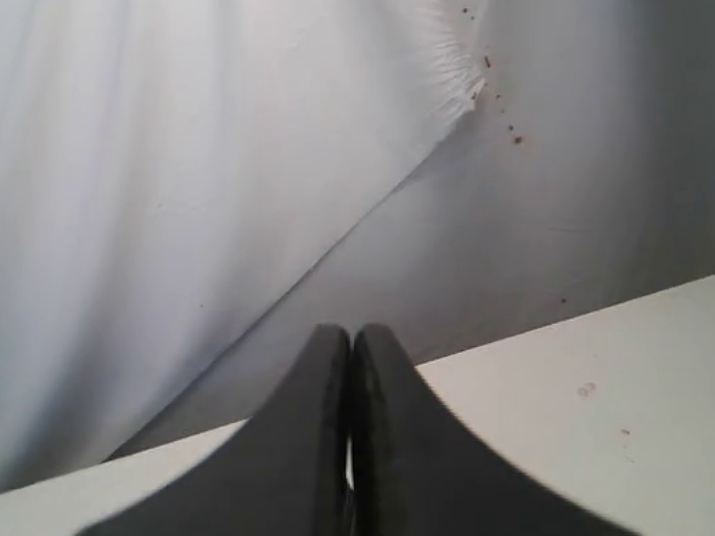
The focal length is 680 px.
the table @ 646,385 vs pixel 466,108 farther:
pixel 466,108
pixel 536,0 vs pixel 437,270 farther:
pixel 437,270
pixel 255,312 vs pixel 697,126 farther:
pixel 255,312
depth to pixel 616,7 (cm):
77.7
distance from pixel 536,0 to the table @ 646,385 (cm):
46.2
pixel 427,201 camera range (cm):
87.6
